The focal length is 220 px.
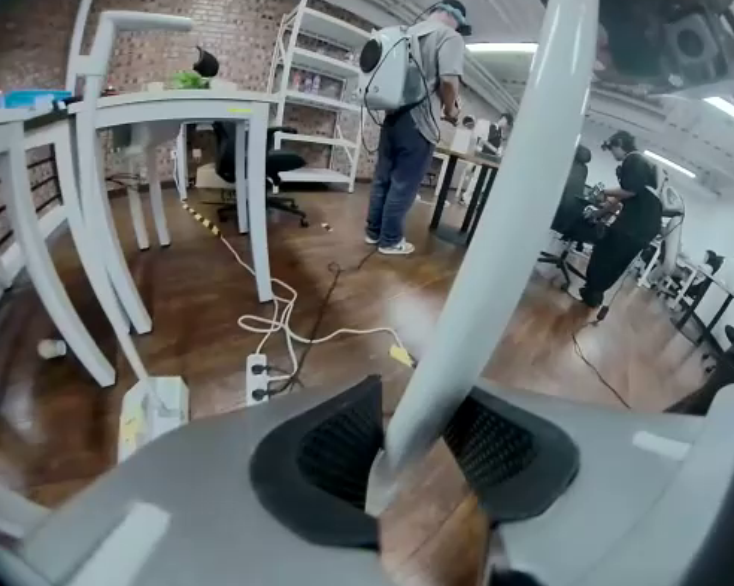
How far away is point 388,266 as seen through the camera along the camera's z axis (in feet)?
4.40

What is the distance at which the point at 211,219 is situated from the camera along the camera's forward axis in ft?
4.92

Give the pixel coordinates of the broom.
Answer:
[502, 222]

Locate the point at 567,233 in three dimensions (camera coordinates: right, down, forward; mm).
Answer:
(1654, -466, 1384)

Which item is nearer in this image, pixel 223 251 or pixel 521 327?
pixel 521 327

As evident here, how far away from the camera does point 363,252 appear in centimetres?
143.1

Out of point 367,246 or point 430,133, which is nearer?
point 430,133

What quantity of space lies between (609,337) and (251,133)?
2125 millimetres

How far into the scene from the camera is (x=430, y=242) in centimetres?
176.3

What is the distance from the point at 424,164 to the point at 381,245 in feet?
1.89

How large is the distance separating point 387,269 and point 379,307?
360 mm

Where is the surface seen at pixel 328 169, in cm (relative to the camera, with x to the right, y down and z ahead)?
(-58.6, -173.6, 294.3)

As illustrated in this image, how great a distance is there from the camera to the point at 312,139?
81.21 inches

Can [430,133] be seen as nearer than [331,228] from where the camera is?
Yes

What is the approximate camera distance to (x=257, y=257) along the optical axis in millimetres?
802

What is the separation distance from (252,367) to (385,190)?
117.7cm

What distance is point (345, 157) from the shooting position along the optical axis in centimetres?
296.9

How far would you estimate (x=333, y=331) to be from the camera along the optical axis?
87.1 centimetres
